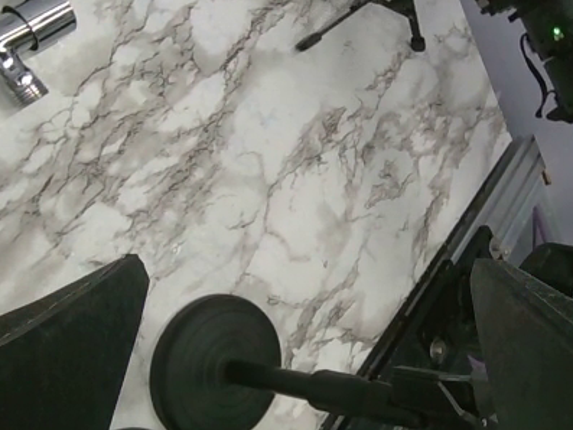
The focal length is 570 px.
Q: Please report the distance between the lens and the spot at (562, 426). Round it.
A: Roughly 9 centimeters.
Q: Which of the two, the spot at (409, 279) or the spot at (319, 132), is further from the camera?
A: The spot at (409, 279).
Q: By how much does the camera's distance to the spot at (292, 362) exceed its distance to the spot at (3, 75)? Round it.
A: Roughly 15 centimeters.
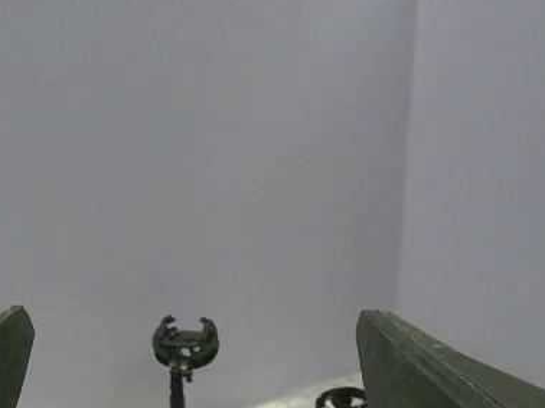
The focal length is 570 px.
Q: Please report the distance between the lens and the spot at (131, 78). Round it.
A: Roughly 86 centimeters.
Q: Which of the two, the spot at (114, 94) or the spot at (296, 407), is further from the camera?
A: The spot at (296, 407).
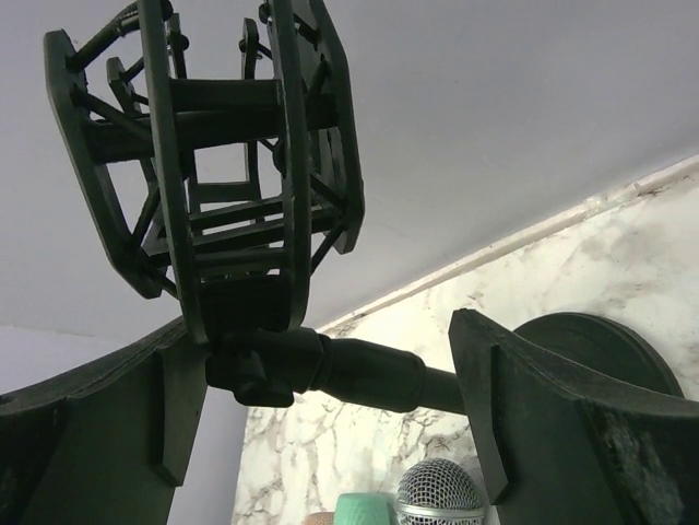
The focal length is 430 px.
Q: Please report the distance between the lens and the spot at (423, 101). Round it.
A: Roughly 21 centimeters.
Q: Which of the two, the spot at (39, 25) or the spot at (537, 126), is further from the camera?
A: The spot at (537, 126).
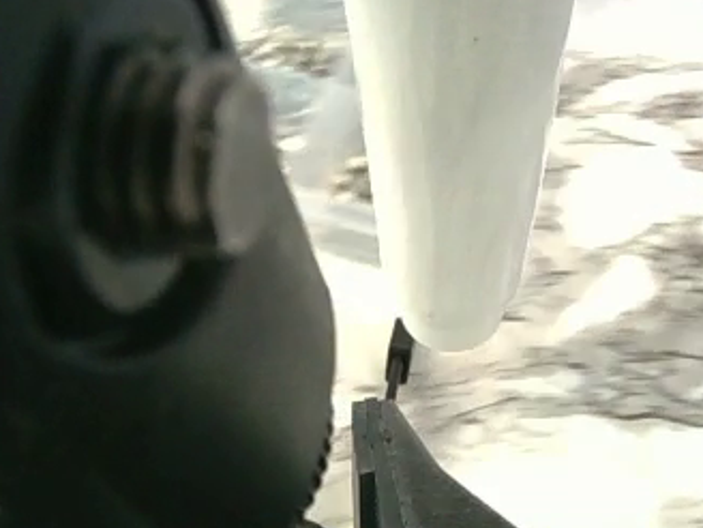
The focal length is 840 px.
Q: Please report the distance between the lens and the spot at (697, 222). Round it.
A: Roughly 31 centimeters.
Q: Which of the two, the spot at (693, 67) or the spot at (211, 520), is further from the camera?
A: The spot at (693, 67).
